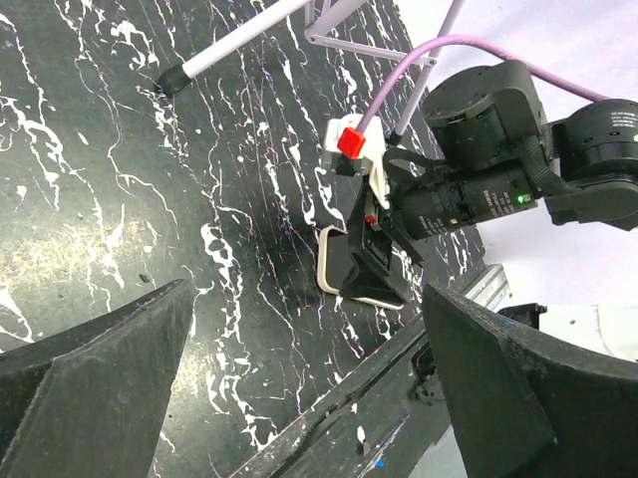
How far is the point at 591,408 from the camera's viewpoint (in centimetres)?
6.1

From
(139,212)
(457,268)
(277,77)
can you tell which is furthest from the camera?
(457,268)

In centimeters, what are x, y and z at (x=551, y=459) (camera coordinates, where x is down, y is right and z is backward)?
(4.1, 4.5, -7.2)

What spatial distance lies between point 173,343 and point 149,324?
22mm

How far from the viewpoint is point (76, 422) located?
0.250 ft

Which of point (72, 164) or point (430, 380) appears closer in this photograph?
point (72, 164)

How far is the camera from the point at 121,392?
9.4cm

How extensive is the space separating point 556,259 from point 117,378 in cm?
80.0

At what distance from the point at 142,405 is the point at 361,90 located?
1.838 ft

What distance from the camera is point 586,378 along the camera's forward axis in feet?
0.20

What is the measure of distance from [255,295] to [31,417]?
0.30m

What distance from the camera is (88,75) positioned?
306mm

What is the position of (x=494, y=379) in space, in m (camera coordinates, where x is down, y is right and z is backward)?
(0.033, 0.044, -0.092)

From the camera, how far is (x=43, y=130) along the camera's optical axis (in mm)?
275

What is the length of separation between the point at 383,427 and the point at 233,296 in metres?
0.25

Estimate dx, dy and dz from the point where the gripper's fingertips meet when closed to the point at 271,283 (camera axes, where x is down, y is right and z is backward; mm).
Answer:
(22, -38, -236)

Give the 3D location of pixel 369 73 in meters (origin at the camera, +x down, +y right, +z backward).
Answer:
(-0.265, 0.090, -0.609)

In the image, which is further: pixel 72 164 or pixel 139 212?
pixel 139 212

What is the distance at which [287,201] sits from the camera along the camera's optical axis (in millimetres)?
424

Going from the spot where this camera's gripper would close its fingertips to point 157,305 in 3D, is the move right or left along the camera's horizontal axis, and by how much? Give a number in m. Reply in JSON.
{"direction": "left", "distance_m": 0.044}

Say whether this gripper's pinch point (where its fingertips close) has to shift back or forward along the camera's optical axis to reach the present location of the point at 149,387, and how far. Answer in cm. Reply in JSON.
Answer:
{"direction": "back", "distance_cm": 4.0}

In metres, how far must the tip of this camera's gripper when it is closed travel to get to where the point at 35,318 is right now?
0.20

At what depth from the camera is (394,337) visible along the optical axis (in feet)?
1.65

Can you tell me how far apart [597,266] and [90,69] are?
79.1cm

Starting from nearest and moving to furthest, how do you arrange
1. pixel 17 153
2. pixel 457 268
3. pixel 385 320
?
pixel 17 153, pixel 385 320, pixel 457 268

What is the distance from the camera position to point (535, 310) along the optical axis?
0.48 meters

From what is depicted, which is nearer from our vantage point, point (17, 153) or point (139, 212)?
point (17, 153)
